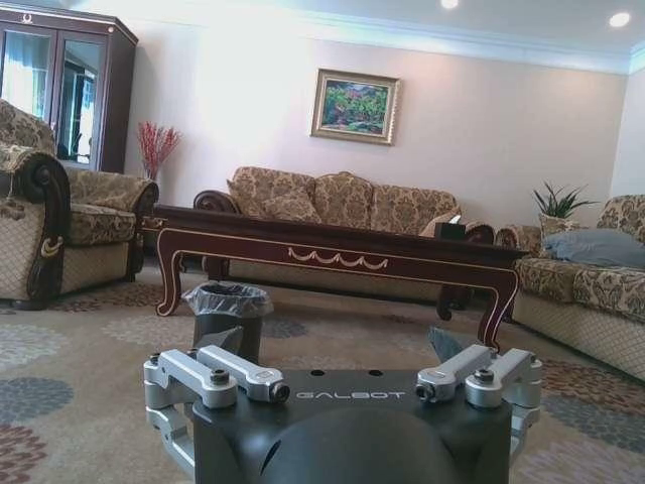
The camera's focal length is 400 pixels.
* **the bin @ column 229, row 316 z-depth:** 117 centimetres.
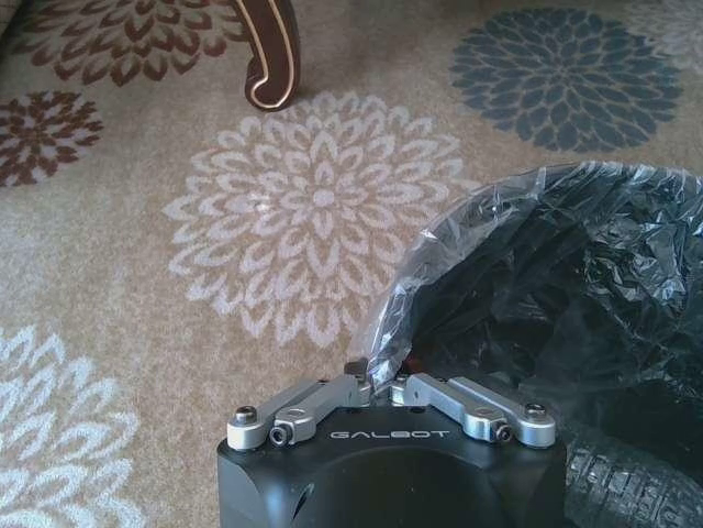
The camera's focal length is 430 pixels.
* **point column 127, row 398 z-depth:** 49 centimetres.
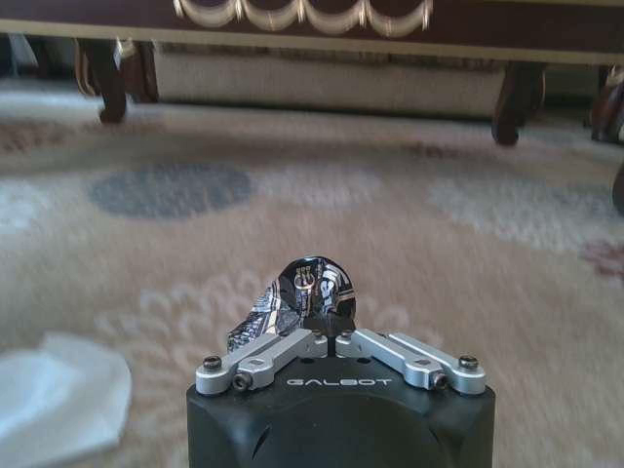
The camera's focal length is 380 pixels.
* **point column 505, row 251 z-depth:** 67 centimetres.
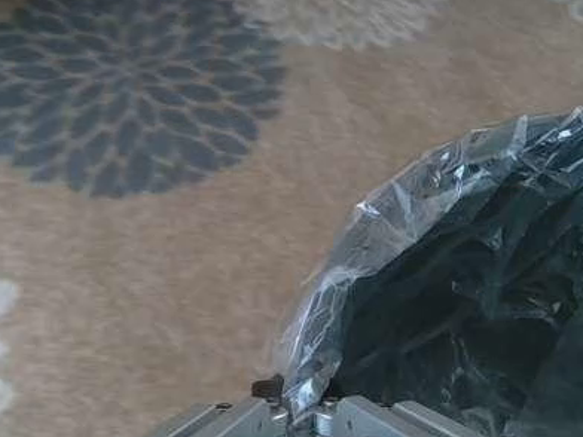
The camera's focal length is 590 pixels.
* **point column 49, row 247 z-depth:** 55 centimetres.
